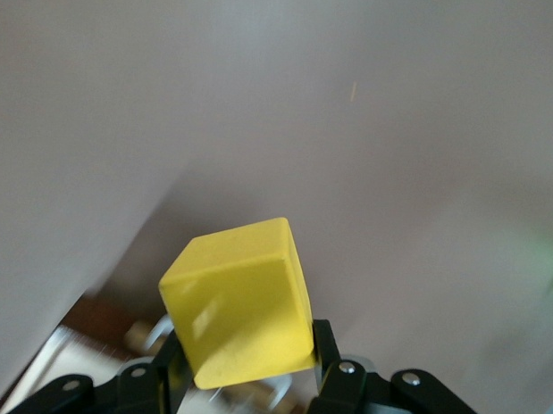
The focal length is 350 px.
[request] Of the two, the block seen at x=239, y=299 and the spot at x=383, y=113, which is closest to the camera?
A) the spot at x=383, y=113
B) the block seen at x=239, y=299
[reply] B
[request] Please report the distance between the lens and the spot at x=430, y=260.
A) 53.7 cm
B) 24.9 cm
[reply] A
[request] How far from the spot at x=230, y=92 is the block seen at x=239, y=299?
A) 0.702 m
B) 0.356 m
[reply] B
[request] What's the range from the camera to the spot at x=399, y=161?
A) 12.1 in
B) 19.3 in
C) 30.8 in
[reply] B
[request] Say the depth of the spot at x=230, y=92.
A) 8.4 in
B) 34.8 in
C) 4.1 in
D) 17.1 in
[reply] D
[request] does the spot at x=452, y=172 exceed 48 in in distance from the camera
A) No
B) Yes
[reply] A
